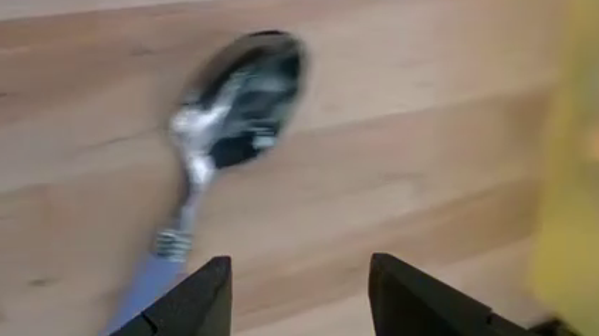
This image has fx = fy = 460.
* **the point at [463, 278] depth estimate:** 23.5 centimeters
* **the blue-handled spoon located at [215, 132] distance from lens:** 14.2 centimeters
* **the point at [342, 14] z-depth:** 15.9 centimeters
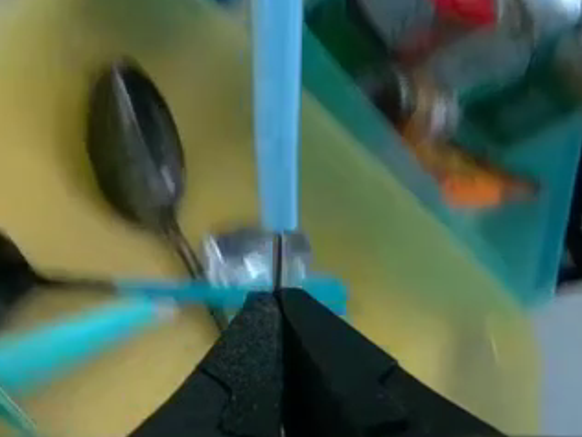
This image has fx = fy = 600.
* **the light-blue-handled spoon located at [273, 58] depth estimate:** 9.7 centimeters
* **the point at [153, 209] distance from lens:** 23.4 centimeters
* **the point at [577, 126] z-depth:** 39.9 centimeters
